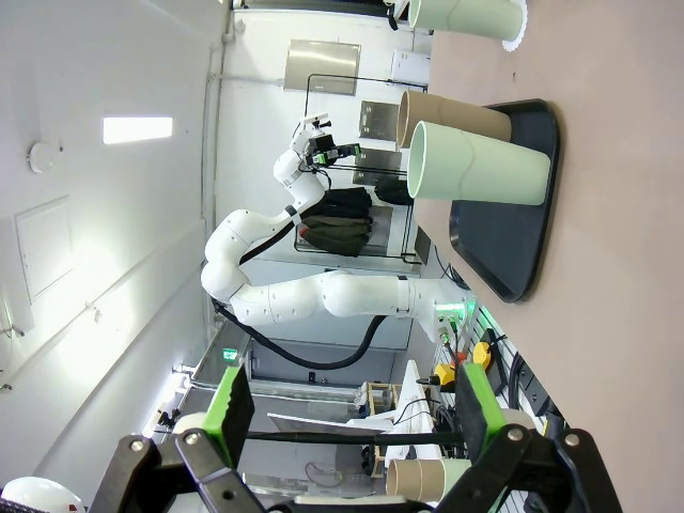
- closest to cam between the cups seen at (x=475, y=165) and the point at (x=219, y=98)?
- the cups seen at (x=475, y=165)
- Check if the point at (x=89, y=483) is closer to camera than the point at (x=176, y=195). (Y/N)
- Y
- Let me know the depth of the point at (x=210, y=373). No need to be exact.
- 428 centimetres
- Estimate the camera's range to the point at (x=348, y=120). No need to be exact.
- 423 centimetres
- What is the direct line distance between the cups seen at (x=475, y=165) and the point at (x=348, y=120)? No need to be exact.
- 416 centimetres
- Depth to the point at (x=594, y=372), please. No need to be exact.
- 30 centimetres
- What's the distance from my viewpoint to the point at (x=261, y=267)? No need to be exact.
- 461 centimetres
